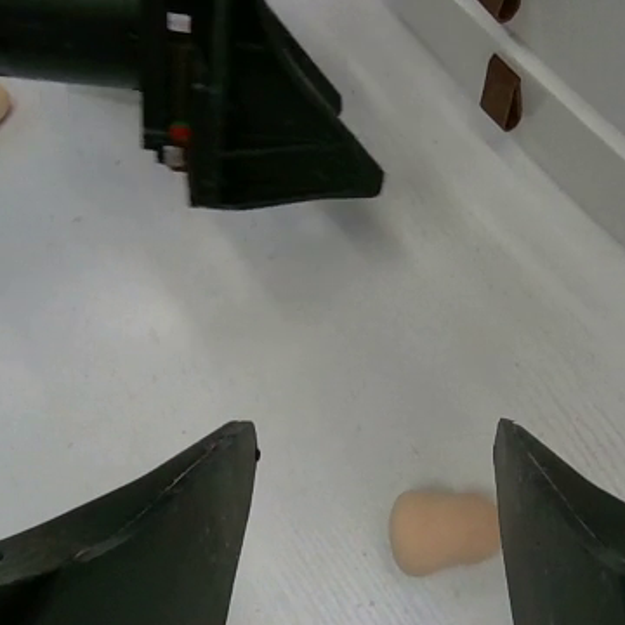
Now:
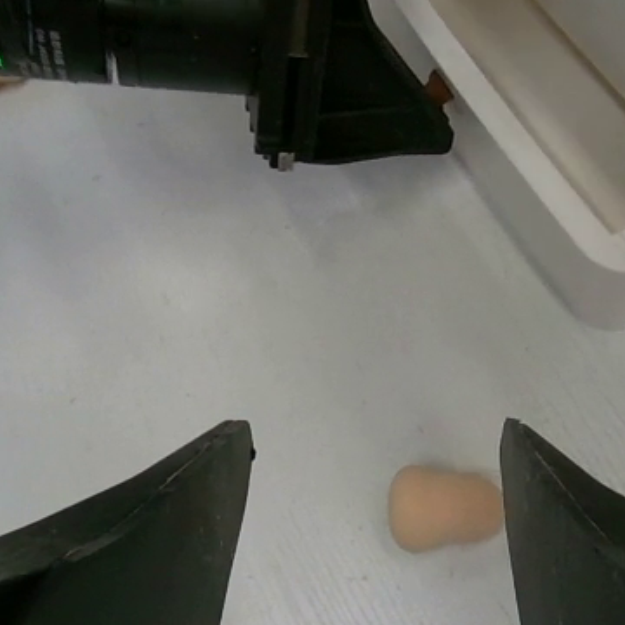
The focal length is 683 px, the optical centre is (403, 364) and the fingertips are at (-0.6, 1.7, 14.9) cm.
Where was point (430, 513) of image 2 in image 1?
[433, 536]
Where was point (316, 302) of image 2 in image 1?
[305, 332]
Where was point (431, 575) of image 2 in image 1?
[437, 597]
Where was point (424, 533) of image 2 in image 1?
[428, 556]
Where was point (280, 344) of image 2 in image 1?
[272, 375]
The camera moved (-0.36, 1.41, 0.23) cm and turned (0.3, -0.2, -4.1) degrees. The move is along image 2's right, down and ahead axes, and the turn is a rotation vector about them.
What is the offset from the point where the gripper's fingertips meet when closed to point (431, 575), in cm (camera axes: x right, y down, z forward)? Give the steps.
Match in image 1: (437, 597)
Lens distortion: small
Without the rotation = (437, 597) rotated by (-0.3, 0.2, 4.1) degrees = (423, 603)
Shift in y = 603 - 575 = 28 px
Pixels from centre = 603 - 364 = 239 px
Depth = (focal length · move down - pixels from centre · move ahead) / shift = (683 · 1.41 - 239 · 0.23) / 28 = (963.03 - 54.97) / 28 = 908.06 / 28 = 32.4 cm
Right of the camera = (x - centre x) · depth / focal length = (431 - 403) · 32.4 / 683 = 1.3 cm
Down from the camera = (y - centre y) · depth / focal length = (575 - 364) · 32.4 / 683 = 10.0 cm
From the fingertips = (right, down, depth) - fingertips = (1.3, 10.0, 32.4) - (-0.6, 1.7, 14.9) = (1.9, 8.3, 17.5) cm
If I closed now, would that point be between the fingertips? no
